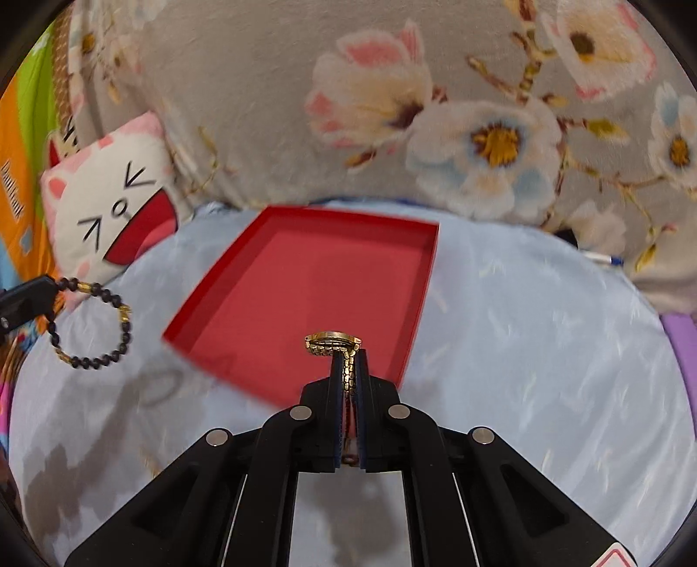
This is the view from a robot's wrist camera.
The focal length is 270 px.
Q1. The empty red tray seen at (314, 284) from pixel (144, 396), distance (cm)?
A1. Close to 25.2 centimeters.

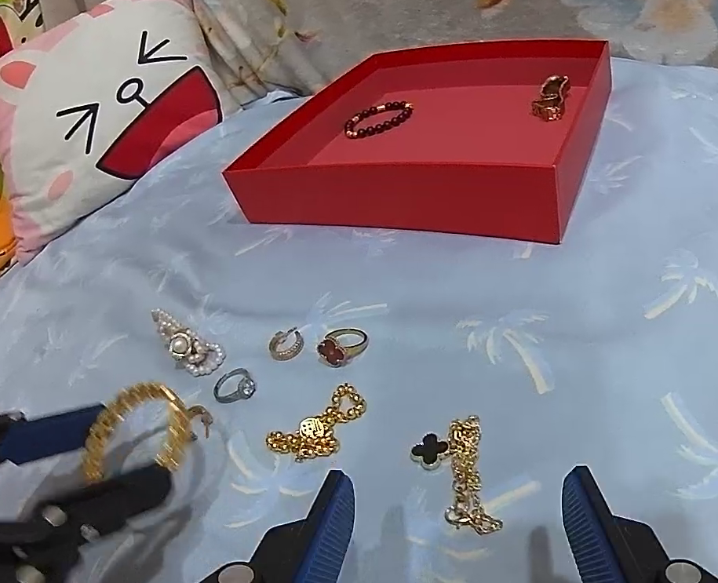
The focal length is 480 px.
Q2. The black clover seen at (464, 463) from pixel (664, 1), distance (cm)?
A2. Close to 49.1 centimeters.

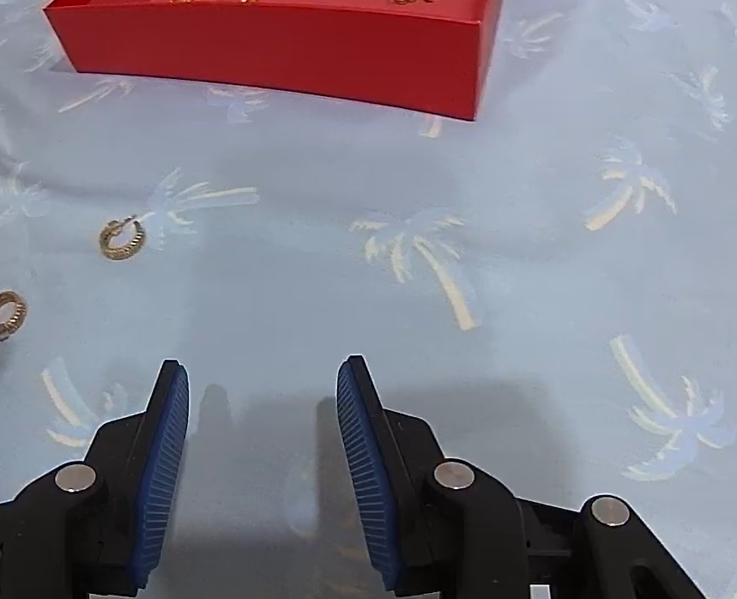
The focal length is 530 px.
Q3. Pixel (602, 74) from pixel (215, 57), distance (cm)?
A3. Close to 19.5 centimeters.

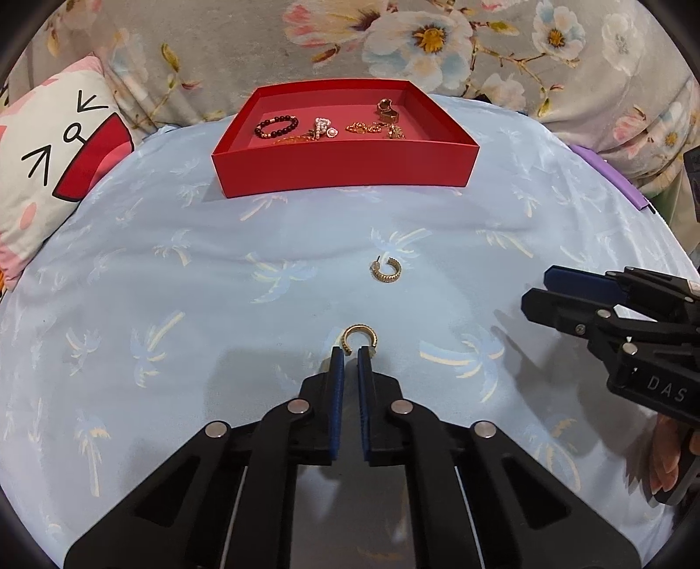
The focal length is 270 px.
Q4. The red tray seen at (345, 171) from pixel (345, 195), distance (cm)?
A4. Close to 2.3 centimeters.

